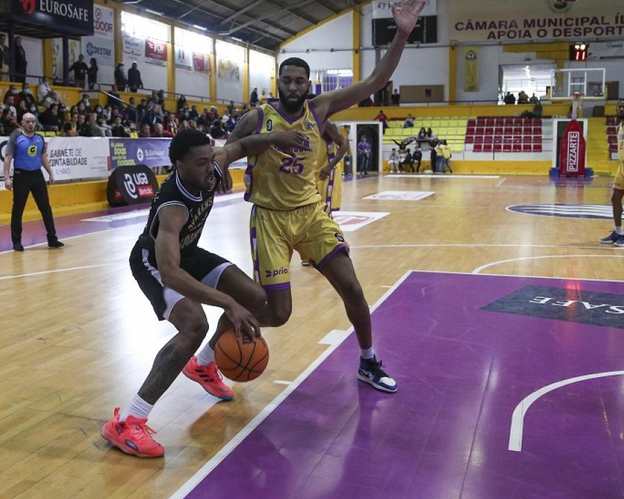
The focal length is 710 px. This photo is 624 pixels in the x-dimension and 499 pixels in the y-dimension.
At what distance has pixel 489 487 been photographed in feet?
9.38

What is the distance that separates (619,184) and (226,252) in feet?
16.9

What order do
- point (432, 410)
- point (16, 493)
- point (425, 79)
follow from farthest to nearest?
1. point (425, 79)
2. point (432, 410)
3. point (16, 493)

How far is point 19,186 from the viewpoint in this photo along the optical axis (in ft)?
29.9

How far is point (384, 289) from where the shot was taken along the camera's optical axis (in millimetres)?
6710

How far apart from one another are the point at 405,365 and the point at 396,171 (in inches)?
1024

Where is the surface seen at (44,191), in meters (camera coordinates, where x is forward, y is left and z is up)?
(9.25, 3.49, 0.75)

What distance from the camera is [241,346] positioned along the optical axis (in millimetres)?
3480

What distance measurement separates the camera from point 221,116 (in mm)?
28962

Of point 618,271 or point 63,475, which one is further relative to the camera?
point 618,271

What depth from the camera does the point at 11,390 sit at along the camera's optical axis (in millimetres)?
4107

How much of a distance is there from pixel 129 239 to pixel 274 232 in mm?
6607

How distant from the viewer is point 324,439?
133 inches

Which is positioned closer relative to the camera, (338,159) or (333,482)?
(333,482)

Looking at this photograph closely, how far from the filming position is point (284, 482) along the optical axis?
2.92 m

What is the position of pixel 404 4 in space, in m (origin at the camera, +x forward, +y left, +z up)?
(4.17, -0.54, 1.45)

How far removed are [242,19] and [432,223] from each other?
25.2 metres

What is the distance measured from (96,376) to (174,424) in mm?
979

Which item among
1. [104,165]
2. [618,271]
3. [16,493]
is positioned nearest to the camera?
[16,493]

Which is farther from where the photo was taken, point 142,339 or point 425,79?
point 425,79

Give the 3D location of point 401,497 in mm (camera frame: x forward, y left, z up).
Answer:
(2780, -353, -978)

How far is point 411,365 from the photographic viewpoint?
4.45 meters

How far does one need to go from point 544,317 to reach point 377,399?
2.24 m
